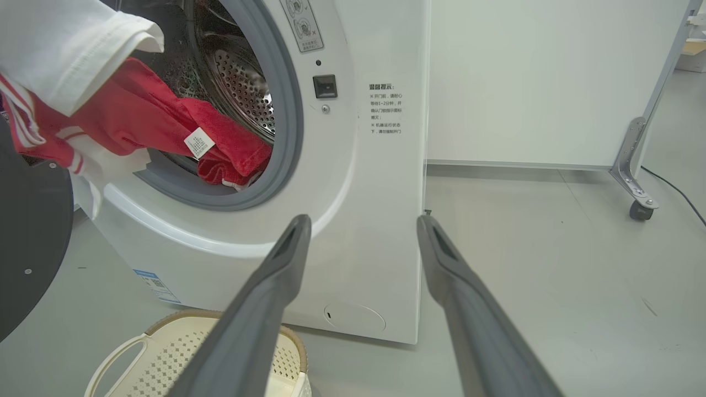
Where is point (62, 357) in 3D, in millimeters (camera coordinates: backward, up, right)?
(-545, -304, -631)

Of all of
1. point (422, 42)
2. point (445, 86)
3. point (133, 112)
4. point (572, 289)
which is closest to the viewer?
point (422, 42)

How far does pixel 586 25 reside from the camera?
59.1cm

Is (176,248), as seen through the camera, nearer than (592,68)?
Yes

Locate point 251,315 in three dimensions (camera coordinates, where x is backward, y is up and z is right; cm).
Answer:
(-6.7, -2.4, -2.5)

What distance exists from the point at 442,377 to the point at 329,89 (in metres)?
0.469

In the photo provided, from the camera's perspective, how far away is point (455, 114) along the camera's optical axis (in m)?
0.785

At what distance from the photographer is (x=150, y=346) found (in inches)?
16.09

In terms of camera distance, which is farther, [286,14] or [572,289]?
[572,289]

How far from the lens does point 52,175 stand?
0.341m

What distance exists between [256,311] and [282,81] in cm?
24.9

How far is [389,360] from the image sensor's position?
479 mm

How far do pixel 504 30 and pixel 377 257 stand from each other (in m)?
0.671

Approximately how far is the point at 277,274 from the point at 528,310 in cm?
60.0

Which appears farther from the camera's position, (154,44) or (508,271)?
(508,271)

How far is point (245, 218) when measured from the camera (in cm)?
38.9

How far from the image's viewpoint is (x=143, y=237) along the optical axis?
17.60 inches

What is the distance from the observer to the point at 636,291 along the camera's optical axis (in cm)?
51.7

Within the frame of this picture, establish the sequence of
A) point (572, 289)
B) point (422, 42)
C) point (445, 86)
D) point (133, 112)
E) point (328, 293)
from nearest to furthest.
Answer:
1. point (422, 42)
2. point (133, 112)
3. point (328, 293)
4. point (572, 289)
5. point (445, 86)

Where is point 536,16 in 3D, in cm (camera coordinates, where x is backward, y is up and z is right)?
(-60.6, 47.1, 43.2)

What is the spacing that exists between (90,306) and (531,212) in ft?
3.958

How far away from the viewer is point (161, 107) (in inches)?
11.84
